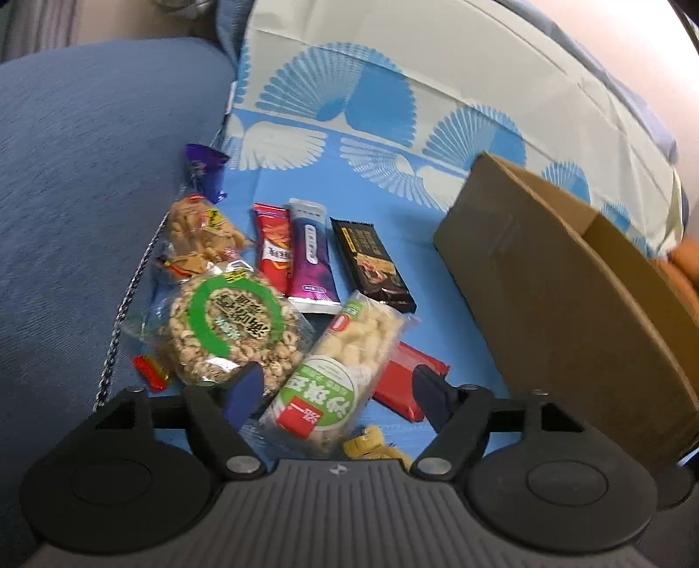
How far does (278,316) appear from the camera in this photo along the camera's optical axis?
191mm

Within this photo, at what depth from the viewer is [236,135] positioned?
0.451m

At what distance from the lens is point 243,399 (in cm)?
11.1

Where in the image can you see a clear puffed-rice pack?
(345, 367)

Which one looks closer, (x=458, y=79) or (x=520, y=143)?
(x=458, y=79)

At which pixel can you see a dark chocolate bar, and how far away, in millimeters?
[371, 267], 280 millimeters

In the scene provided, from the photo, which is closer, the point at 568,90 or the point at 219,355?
the point at 219,355

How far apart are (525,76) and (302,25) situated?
46.2 cm

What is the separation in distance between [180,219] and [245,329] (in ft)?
0.363

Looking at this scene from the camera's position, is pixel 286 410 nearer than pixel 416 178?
Yes

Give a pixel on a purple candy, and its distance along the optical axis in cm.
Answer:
(205, 168), 24.7 cm

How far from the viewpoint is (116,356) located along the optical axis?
0.132 metres

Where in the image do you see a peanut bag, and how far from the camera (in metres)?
[201, 236], 0.217 metres

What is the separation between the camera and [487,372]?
248mm

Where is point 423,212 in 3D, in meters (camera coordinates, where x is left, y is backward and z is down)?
(-0.119, -0.444, -0.112)

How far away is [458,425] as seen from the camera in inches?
2.97

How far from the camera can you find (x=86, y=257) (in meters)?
0.101

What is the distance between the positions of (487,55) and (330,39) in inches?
12.20

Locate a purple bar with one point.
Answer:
(313,258)

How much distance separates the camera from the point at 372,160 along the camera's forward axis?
1.694 ft

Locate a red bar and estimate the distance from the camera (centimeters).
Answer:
(275, 249), 26.8 centimeters

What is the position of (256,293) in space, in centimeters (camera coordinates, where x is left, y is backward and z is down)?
(5.1, -19.2, 0.2)

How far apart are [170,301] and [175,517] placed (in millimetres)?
139
